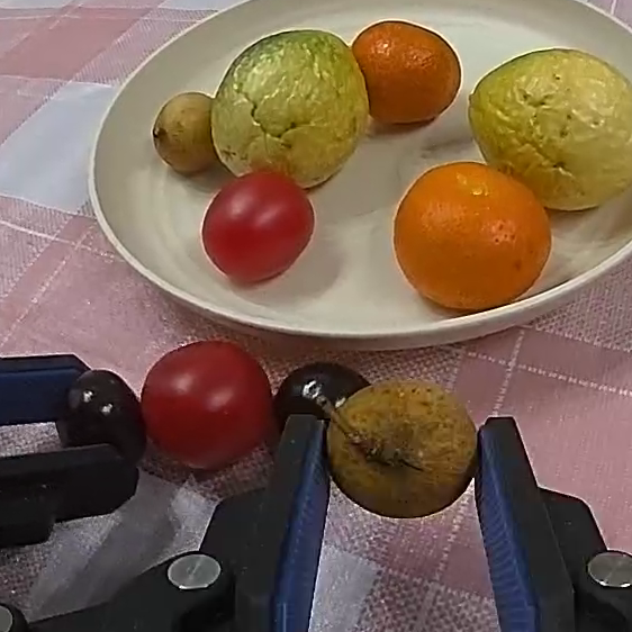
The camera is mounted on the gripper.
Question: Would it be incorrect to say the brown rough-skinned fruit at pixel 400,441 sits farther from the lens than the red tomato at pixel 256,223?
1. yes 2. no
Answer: 1.

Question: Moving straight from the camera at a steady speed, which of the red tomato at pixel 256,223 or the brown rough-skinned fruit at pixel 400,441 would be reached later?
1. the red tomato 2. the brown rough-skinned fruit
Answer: 1.

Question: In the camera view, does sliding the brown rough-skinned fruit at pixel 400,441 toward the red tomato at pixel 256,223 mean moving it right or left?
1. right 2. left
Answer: 2.

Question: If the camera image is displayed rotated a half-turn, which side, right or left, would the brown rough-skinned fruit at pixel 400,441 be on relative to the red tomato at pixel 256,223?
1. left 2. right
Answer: 1.

